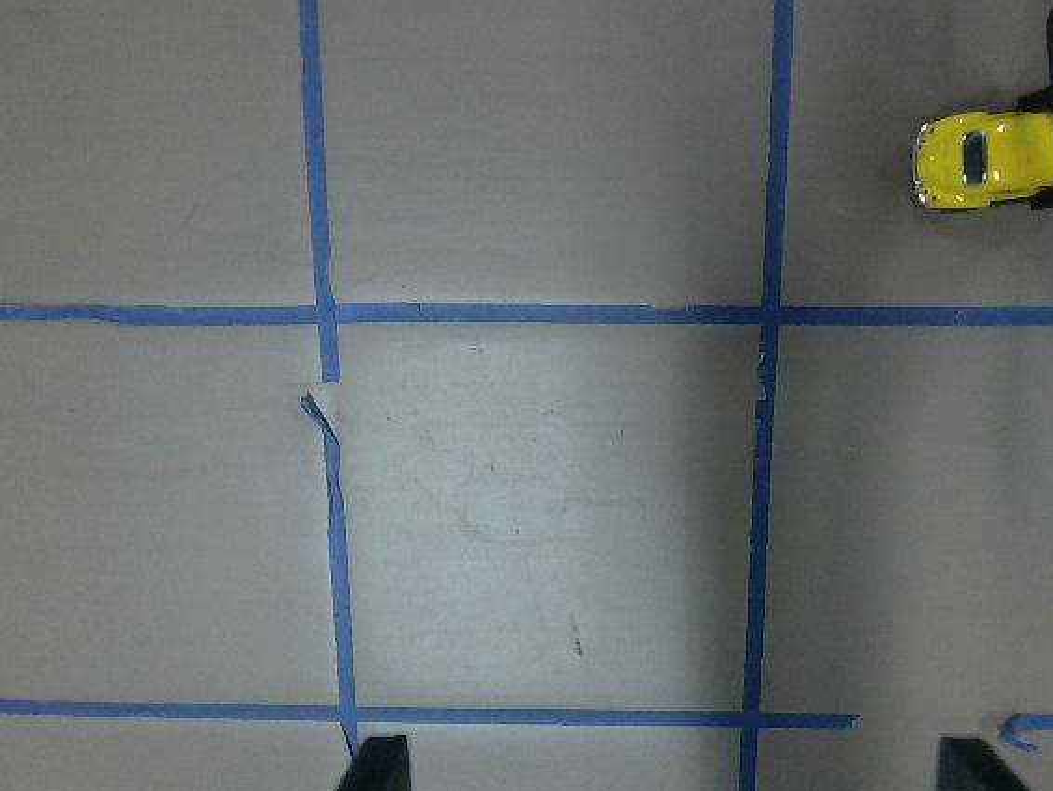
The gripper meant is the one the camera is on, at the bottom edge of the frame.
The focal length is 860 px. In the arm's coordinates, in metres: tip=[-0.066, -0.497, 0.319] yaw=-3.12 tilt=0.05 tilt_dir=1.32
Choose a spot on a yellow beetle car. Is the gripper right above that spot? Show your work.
Yellow beetle car: at (977, 160)
Going straight down, the gripper lands at: (633, 458)
Gap right in the image ≈ 0.168 m
Gap up in the image ≈ 0.149 m
Image right, in the arm's axes = (cos(yaw), sin(yaw)) = (cos(-3.12), sin(-3.12)) = (-1.000, -0.022)
Image up, in the arm's axes = (-sin(yaw), cos(yaw)) = (0.022, -1.000)
Move = gap right × image right + gap up × image up = 0.168 × (-1.000, -0.022) + 0.149 × (0.022, -1.000) = (-0.165, -0.153) m
Target = tip + move = (-0.066, -0.497) + (-0.165, -0.153) = (-0.231, -0.650) m
Distance to move = √((-0.165)² + (-0.153)²) = 0.225 m
Lined up (within 0.02 m)? 0.225 ≥ 0.02, so no
